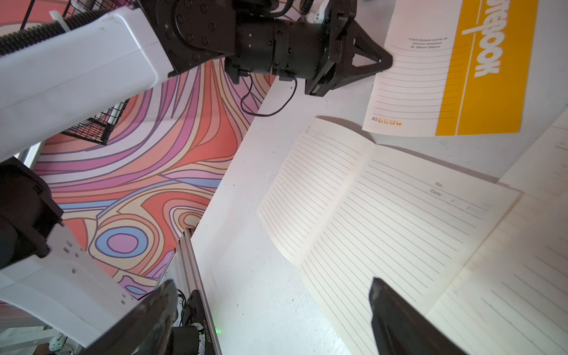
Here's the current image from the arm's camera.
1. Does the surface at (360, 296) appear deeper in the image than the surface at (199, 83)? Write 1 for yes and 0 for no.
0
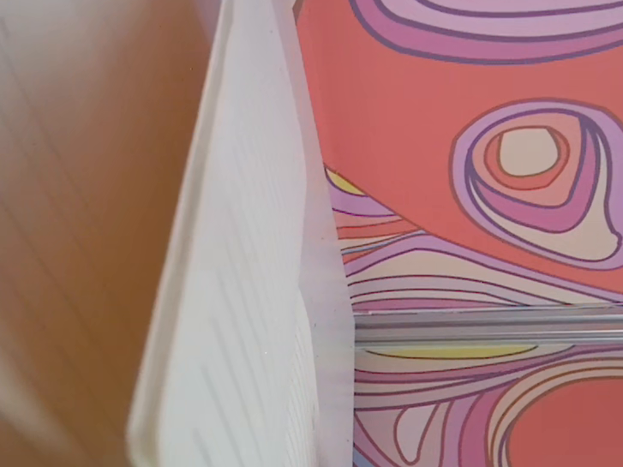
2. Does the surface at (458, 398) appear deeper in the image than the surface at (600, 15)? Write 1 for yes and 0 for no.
1
